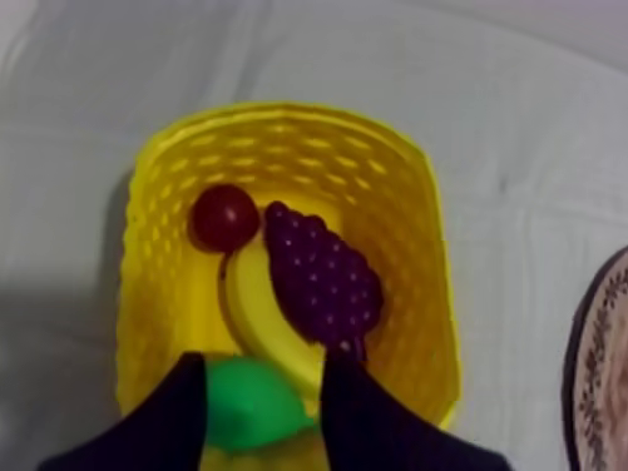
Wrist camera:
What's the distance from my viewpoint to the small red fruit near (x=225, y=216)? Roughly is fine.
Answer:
Looks like 36 centimetres.
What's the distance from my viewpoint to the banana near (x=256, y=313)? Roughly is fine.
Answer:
Looks like 34 centimetres.
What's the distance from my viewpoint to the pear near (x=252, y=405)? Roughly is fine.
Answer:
Looks like 29 centimetres.
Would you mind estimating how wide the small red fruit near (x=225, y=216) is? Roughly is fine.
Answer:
Around 5 centimetres across.
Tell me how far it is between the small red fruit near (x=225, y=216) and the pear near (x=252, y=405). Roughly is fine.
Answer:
About 14 centimetres.
